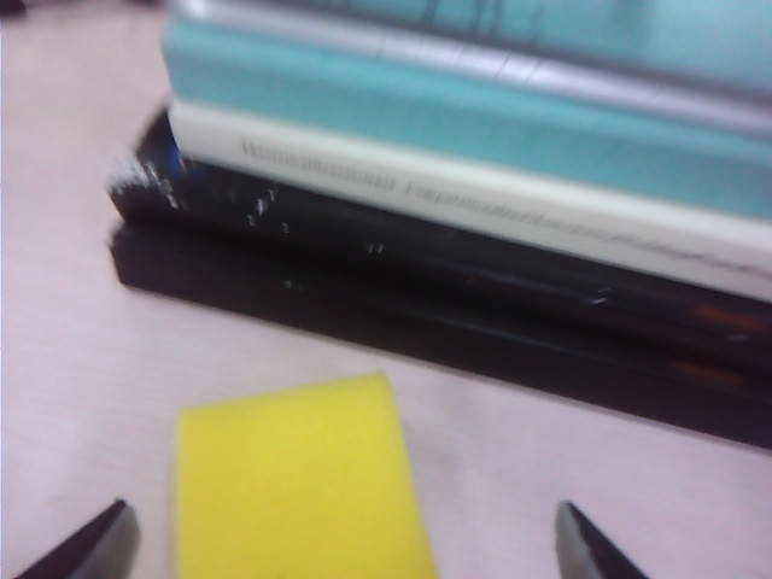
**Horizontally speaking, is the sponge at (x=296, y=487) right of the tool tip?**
Nope.

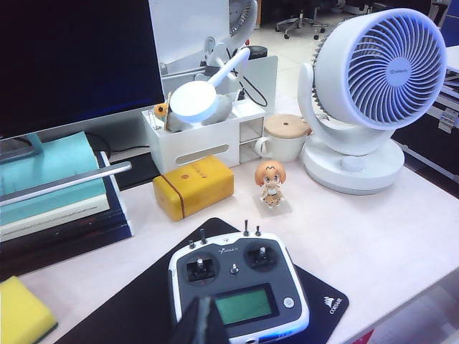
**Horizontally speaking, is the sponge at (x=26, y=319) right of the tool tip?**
Nope.

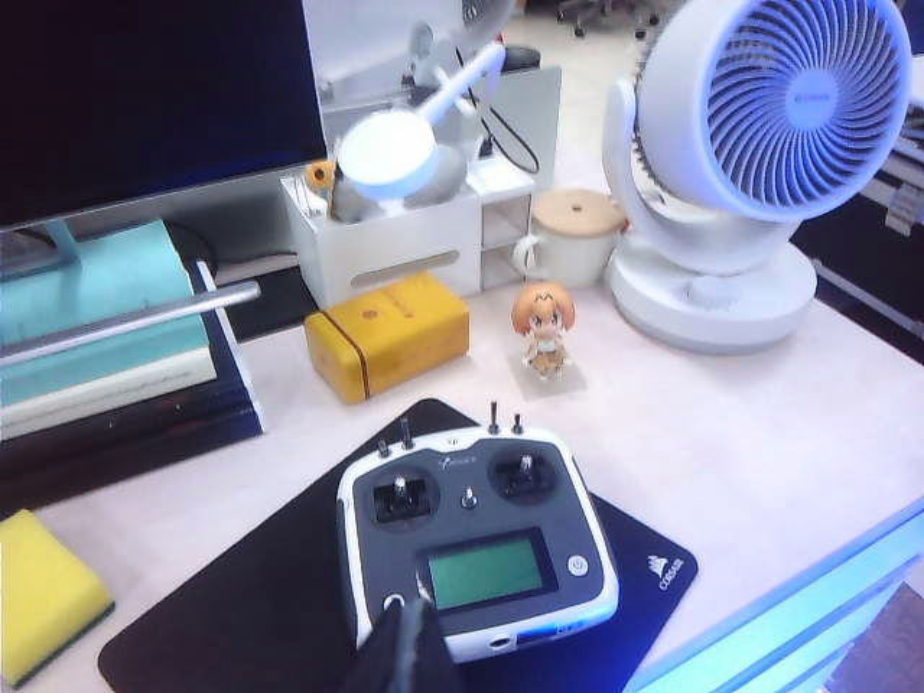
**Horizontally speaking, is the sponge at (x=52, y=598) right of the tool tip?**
Nope.

